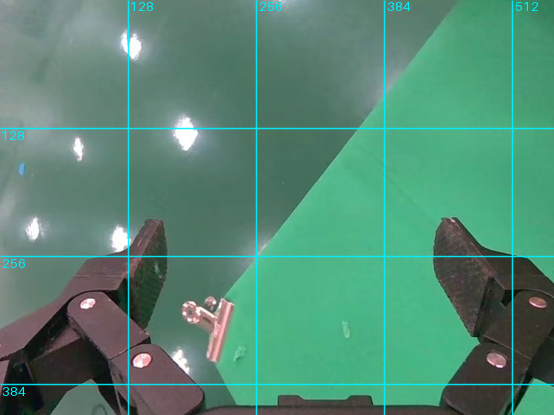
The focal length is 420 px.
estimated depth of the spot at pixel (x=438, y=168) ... 0.321 m
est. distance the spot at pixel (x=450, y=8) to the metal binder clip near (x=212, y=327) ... 0.397 m
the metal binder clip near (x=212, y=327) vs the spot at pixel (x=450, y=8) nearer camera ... the spot at pixel (x=450, y=8)
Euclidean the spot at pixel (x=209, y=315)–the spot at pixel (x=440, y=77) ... 0.349 m
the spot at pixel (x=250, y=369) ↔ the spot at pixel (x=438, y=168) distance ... 0.283 m
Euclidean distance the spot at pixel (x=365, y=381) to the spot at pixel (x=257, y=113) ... 0.292 m
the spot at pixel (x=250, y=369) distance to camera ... 0.447 m
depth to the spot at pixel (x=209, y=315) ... 0.489 m
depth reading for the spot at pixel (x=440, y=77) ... 0.318 m
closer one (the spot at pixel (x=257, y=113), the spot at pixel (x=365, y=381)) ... the spot at pixel (x=365, y=381)
